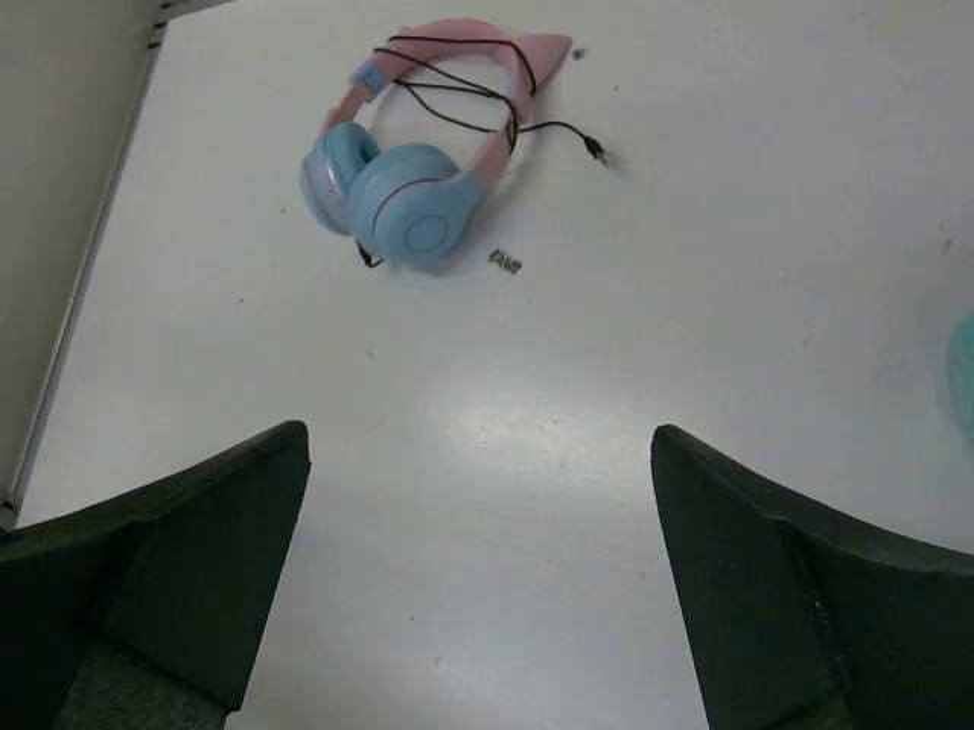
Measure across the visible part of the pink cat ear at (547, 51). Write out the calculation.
Actual size ≈ 3.6 cm
Edge pixels: (529, 61), (572, 38)
Apparent size = sqrt((572 - 529)^2 + (61 - 38)^2) = 49 px
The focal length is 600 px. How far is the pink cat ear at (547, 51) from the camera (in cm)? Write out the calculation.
Distance from the camera = focal length * actual size / apparent size = 600 * 3.6 / 49 = 44.1 cm
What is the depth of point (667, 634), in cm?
33.1
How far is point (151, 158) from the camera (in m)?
0.684
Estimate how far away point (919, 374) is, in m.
0.303
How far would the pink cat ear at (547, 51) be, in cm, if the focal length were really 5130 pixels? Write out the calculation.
Distance from the camera = focal length * actual size / apparent size = 5130 * 3.6 / 49 = 376.9 cm
